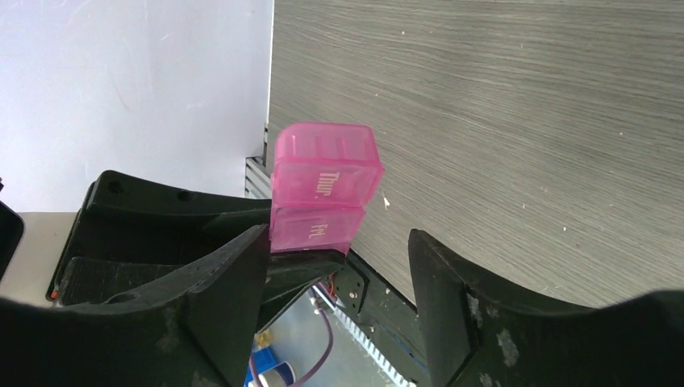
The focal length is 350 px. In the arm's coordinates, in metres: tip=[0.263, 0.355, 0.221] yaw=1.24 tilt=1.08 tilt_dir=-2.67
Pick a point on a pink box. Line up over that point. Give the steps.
Pink box: at (328, 169)
Going straight down, the gripper lands at: (349, 231)
Error right in the picture ≈ 0.015 m (as if seen from straight overhead; perspective puts the point's pixel left of the landing spot)
Error up in the picture ≈ 0.030 m
Picture right, in the arm's axes = (cos(yaw), sin(yaw)) = (cos(1.24), sin(1.24)) = (0.325, 0.946)
Picture up, in the arm's axes = (-sin(yaw), cos(yaw)) = (-0.946, 0.325)
Move = error right × picture right + error up × picture up = 0.015 × (0.325, 0.946) + 0.030 × (-0.946, 0.325) = (-0.024, 0.024) m
New position = tip + move = (0.263, 0.355) + (-0.024, 0.024) = (0.239, 0.379) m
Distance to move = √((-0.024)² + 0.024²) = 0.034 m
Lined up before moving (within 0.02 m)? 0.034 ≥ 0.02, so no
